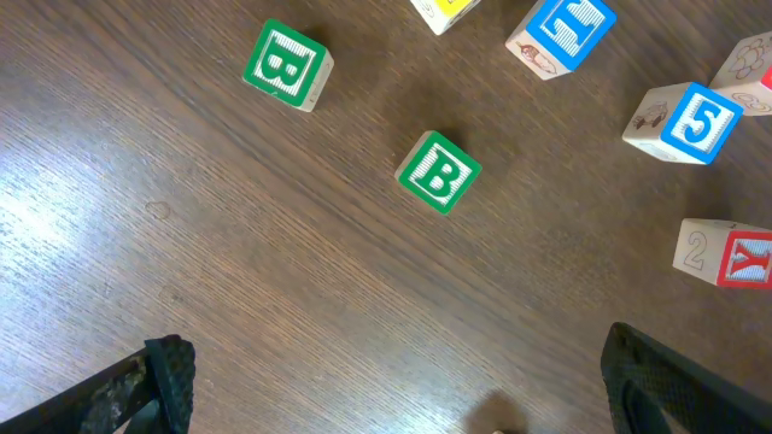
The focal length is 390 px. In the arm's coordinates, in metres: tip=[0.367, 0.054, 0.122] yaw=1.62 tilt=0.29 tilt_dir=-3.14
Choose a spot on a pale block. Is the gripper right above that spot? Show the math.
Pale block: at (721, 247)
Going straight down, the gripper lands at: (382, 237)
Offset right in the picture: about 0.173 m
Offset up in the picture: about 0.001 m
Picture right, in the arm's axes = (cos(yaw), sin(yaw)) = (cos(1.62), sin(1.62)) = (-0.049, 0.999)
Picture up, in the arm's axes = (-sin(yaw), cos(yaw)) = (-0.999, -0.049)
Move = offset right * picture right + offset up * picture up = 0.173 * (-0.049, 0.999) + 0.001 * (-0.999, -0.049) = (-0.009, 0.173) m
Target = tip + move = (0.367, 0.054) + (-0.009, 0.173) = (0.358, 0.227) m
Length of the move = sqrt((-0.009)^2 + 0.173^2) = 0.173 m
Lined up (within 0.02 m)? 0.173 >= 0.02, so no
